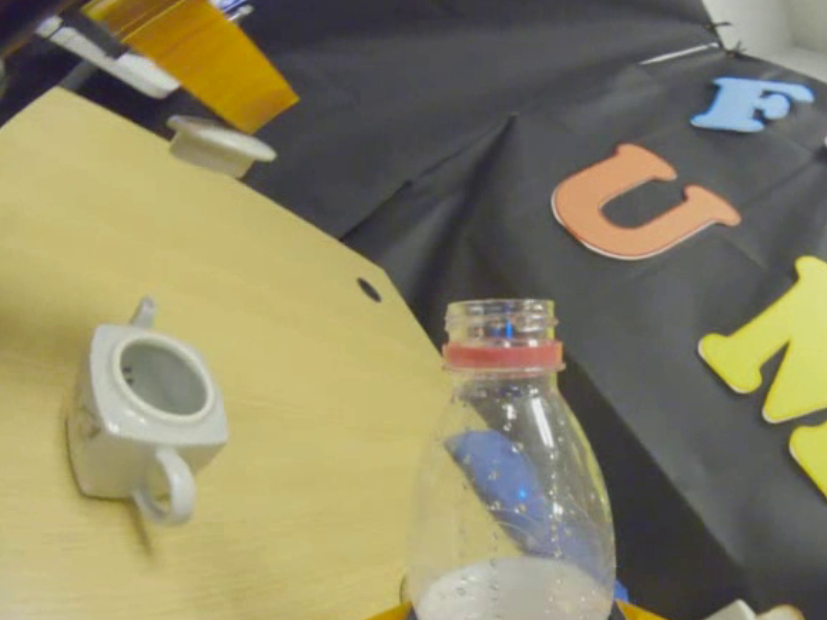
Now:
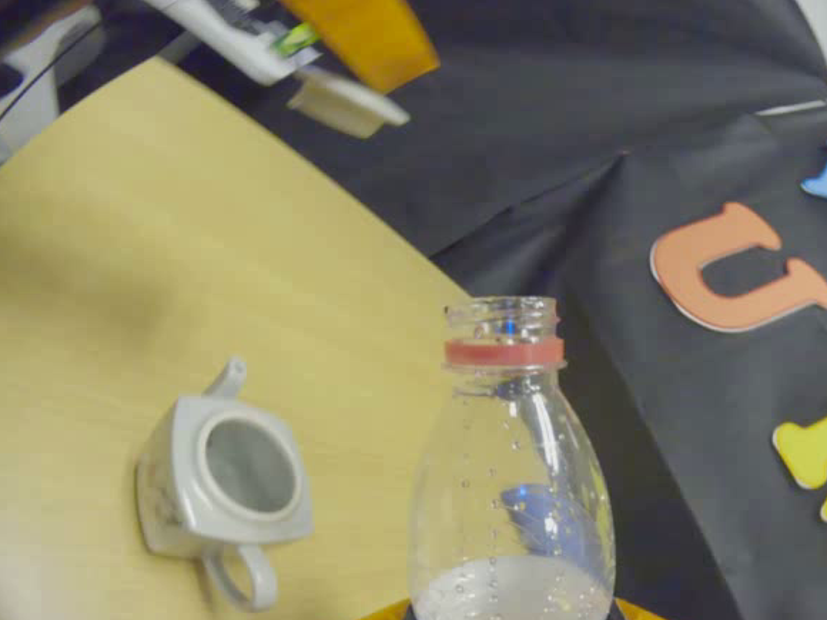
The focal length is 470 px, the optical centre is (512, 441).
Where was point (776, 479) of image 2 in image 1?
[710, 389]
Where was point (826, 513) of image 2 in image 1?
[768, 415]
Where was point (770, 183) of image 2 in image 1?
[660, 122]
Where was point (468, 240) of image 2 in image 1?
[373, 217]
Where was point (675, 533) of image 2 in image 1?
[625, 460]
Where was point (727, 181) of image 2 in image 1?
[618, 126]
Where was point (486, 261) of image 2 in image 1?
[394, 235]
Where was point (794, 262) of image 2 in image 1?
[692, 189]
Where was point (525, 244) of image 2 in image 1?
[429, 213]
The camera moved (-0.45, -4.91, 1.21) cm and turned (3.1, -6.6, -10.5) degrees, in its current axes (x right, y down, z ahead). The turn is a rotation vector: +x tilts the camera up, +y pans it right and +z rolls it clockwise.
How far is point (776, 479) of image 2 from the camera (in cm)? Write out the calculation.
Match in image 1: (710, 389)
Lens distortion: too large to triangulate
Depth ≈ 61.8 cm
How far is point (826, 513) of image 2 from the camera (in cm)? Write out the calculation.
Match in image 1: (768, 415)
Lens distortion: too large to triangulate
Depth ≈ 56.2 cm
